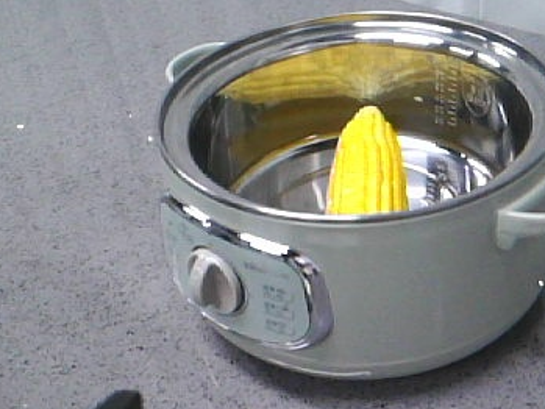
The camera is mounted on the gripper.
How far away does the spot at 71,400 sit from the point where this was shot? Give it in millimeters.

approx. 470 millimeters

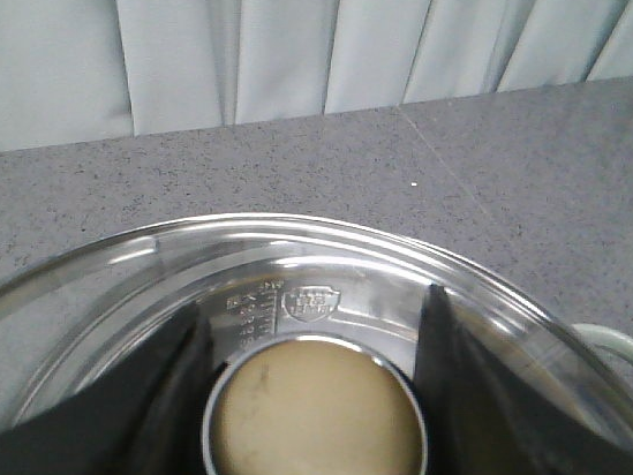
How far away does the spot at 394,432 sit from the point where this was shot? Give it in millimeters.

approx. 96 millimeters

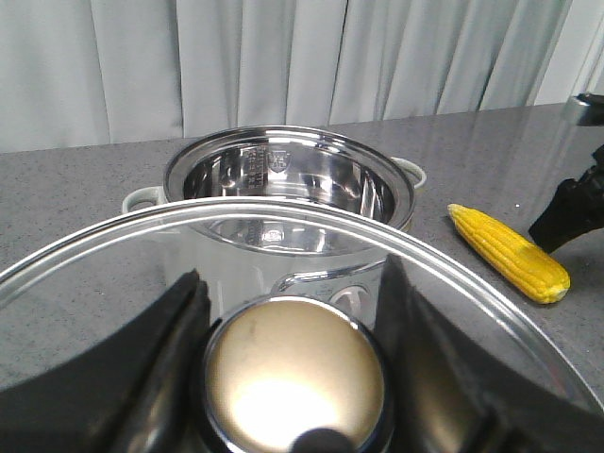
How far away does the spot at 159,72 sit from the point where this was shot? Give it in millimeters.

approx. 720 millimeters

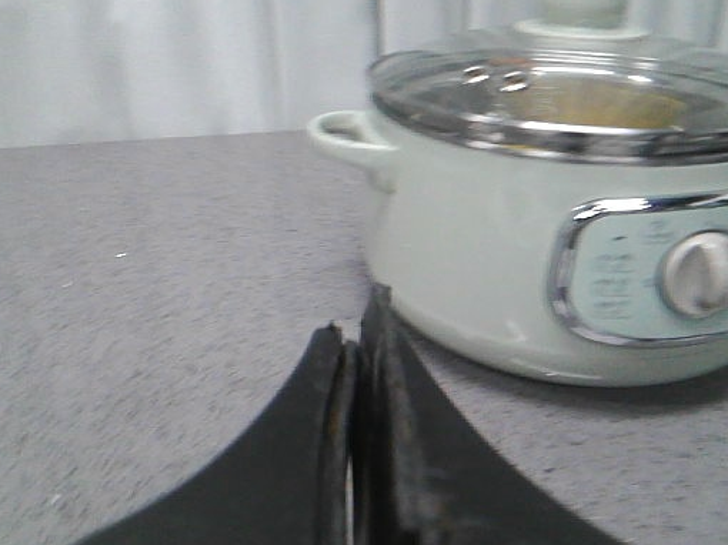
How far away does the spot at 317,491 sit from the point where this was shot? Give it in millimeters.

approx. 71 millimeters

